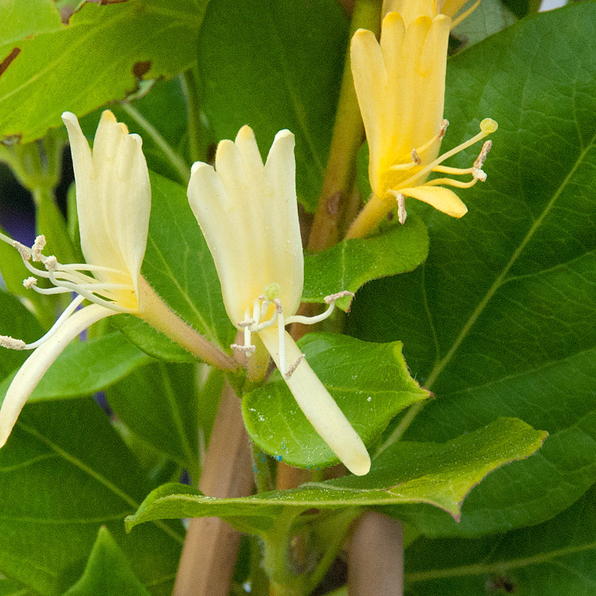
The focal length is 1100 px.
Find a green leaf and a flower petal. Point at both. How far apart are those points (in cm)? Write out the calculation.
Green leaf: at (374, 488), depth ≈ 10.6 cm
Flower petal: at (320, 406), depth ≈ 10.0 cm
Offset across the image ≈ 1.0 cm
Depth offset = 10.6 - 10.0 = 0.6 cm
Distance = √(offset across the image² + depth offset²) = √(1.0² + 0.6²) = 1.2 cm
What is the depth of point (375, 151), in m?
0.11
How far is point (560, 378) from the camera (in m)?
0.13
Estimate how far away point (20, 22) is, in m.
0.12
